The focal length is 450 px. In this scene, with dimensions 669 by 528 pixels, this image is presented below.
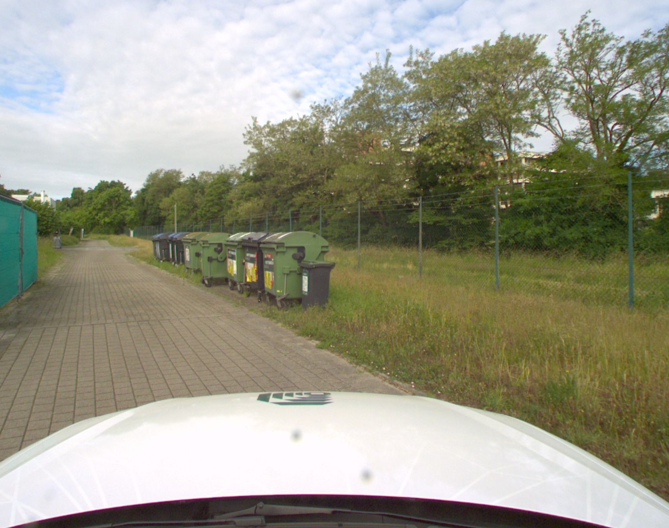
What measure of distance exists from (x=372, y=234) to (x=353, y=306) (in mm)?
28954

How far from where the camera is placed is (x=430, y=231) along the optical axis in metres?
31.4

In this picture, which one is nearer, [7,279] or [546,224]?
[7,279]

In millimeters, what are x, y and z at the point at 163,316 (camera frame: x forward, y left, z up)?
(7323, 2876, -848)

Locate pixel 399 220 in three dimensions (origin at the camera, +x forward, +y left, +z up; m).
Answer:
(33.25, -4.53, 3.20)

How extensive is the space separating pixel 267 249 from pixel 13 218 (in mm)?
4792

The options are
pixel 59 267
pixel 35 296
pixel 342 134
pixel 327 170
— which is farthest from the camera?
pixel 327 170

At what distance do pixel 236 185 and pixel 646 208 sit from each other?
63323 millimetres

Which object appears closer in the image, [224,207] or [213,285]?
[213,285]

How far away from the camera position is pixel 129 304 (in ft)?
27.2

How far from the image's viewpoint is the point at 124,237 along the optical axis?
205ft

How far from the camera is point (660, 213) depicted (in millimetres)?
20088

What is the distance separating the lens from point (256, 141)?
167 feet

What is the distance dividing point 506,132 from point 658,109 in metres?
7.78

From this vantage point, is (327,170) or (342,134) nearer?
(342,134)

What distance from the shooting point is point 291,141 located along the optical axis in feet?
157

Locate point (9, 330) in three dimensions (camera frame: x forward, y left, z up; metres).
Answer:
(5.91, 4.54, -0.93)

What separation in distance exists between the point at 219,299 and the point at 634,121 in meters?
20.4

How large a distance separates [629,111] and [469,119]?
23.2 feet

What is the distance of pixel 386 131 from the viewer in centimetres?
3097

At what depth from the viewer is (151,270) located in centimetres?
1688

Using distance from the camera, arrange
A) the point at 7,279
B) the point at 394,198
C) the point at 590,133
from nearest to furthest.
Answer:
1. the point at 7,279
2. the point at 590,133
3. the point at 394,198

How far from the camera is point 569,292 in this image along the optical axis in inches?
407
